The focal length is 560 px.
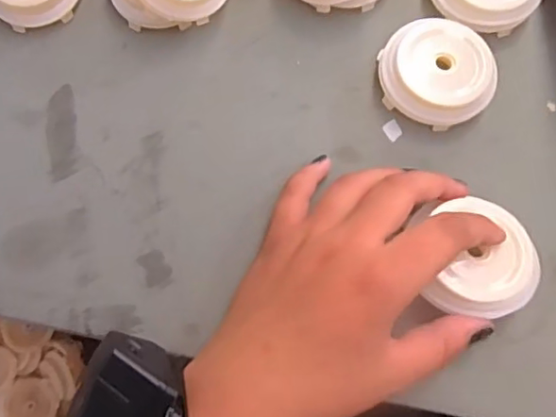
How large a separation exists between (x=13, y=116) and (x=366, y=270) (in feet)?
0.675

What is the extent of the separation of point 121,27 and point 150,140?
2.85 inches

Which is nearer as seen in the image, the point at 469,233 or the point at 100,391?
the point at 100,391

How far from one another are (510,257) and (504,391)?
63mm

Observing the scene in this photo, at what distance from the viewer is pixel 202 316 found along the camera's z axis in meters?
0.282

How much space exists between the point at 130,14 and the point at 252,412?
0.712 ft

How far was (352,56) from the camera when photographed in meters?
0.318

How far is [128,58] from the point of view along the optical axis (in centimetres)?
30.5

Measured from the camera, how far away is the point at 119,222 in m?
0.287

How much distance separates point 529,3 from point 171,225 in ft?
0.753

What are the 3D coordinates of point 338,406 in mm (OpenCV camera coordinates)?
(22, 78, 242)

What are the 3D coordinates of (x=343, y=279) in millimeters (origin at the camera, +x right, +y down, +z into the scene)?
(24, 28, 239)

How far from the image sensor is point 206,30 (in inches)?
12.39

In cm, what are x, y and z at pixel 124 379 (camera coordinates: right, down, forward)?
(-5.8, 6.2, 20.6)

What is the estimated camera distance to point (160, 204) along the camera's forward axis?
293 millimetres

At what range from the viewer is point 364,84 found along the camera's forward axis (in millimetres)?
315

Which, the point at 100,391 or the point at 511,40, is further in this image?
the point at 511,40

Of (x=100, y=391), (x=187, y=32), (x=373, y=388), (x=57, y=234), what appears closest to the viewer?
(x=100, y=391)

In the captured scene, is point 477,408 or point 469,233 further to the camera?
point 477,408

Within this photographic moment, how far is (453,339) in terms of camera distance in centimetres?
26.5

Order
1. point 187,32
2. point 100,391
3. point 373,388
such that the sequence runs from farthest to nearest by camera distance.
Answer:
point 187,32
point 373,388
point 100,391

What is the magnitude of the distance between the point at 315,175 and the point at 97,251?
4.72 inches

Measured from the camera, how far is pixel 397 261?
0.238 meters
